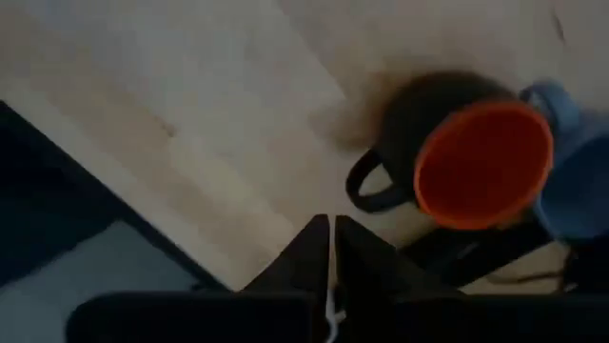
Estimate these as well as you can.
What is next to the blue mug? A dark mug with an orange inside is next to the blue mug.
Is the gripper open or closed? Closed, or nearly so.
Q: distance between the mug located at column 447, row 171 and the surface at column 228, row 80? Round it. 8 inches
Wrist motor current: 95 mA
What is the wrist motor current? 95 mA
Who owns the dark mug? Can't tell from the photo.
